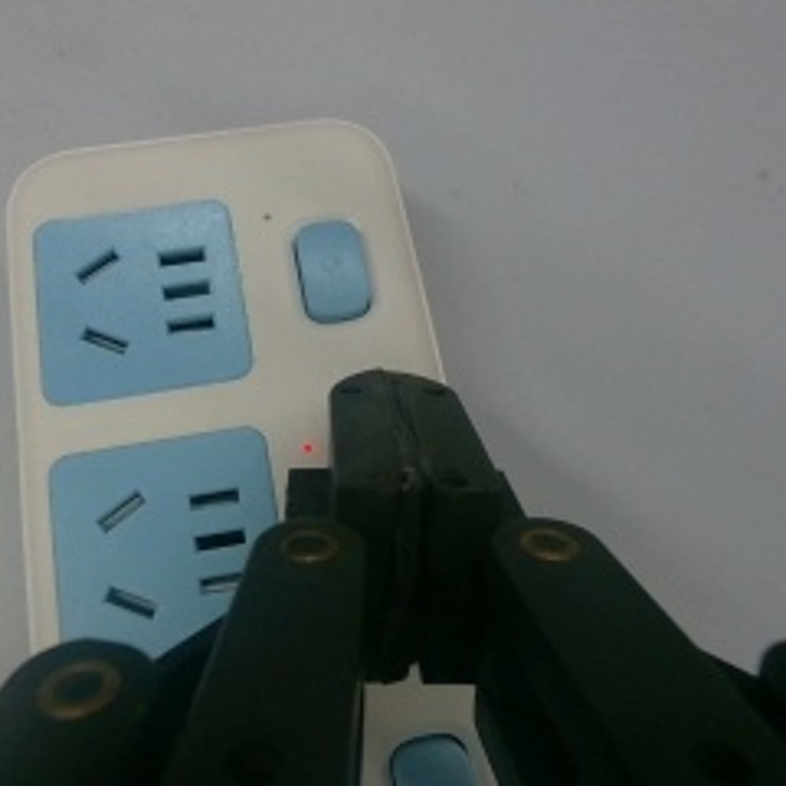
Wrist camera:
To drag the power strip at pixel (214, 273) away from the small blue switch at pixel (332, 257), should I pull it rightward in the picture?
no
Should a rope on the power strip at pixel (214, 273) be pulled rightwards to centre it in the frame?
yes
